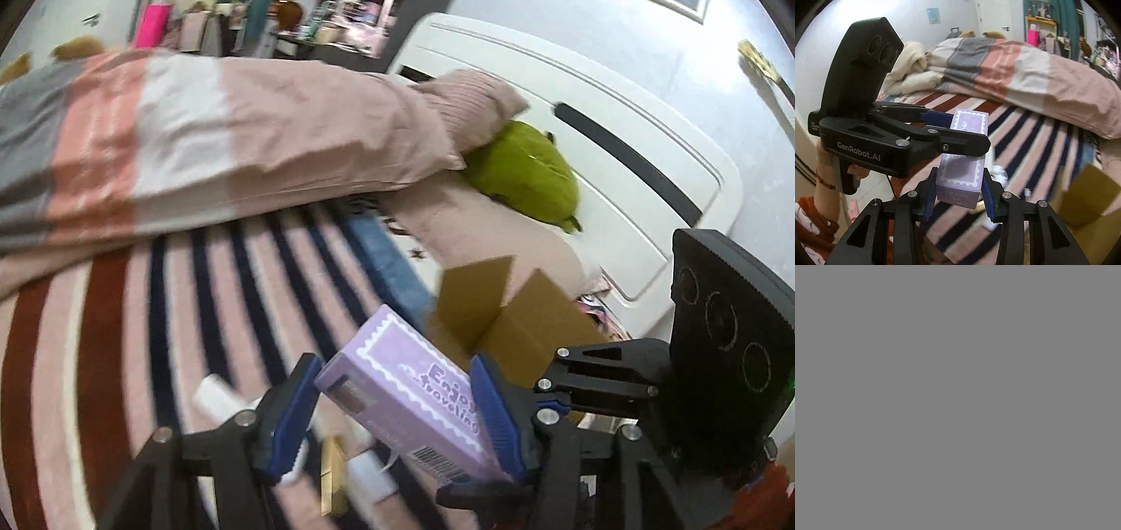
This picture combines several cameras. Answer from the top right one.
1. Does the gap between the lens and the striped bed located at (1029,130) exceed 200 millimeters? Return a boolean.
true
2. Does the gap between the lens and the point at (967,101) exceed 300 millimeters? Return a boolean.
true
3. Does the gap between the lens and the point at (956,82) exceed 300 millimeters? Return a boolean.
true
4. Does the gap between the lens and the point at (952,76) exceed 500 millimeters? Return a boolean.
true
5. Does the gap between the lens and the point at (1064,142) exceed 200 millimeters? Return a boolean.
true
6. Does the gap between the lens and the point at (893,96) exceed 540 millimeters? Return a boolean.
true
